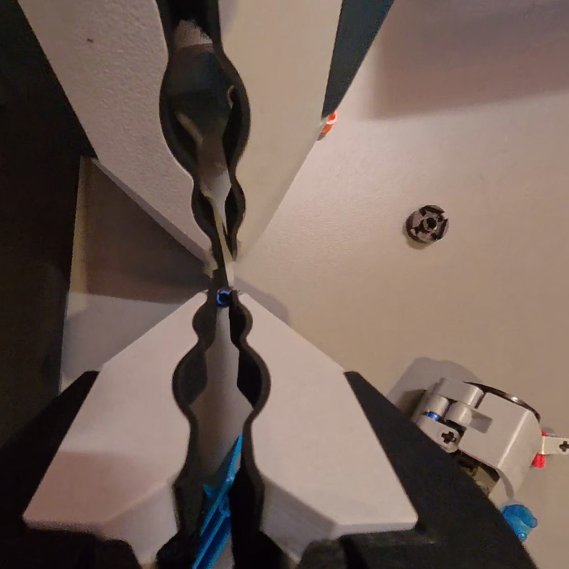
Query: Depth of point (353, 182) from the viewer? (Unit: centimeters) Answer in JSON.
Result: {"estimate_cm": 18.7}
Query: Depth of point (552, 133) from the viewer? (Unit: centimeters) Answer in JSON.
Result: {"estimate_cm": 21.0}
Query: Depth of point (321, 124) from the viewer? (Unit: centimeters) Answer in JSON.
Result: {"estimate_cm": 11.2}
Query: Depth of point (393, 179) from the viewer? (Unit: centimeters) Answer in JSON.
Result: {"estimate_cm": 19.1}
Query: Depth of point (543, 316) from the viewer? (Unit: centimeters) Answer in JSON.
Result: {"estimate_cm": 20.2}
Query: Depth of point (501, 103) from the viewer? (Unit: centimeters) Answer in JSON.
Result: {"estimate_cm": 20.5}
